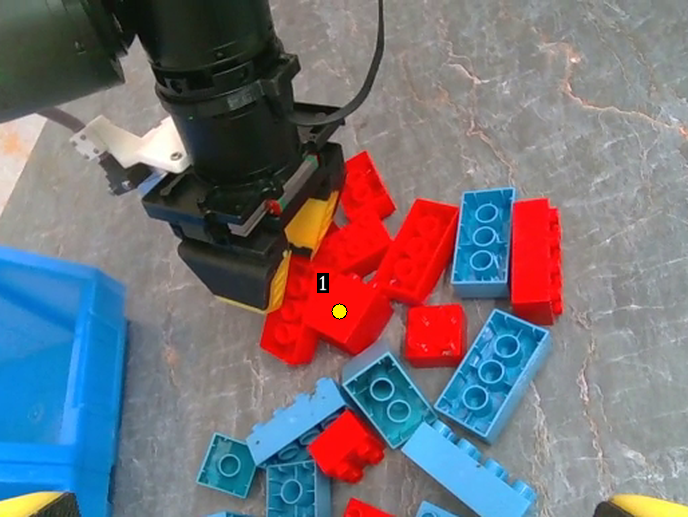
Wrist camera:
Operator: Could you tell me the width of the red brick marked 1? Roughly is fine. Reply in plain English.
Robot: The physical width of the red brick marked 1 comes out to 5 cm.
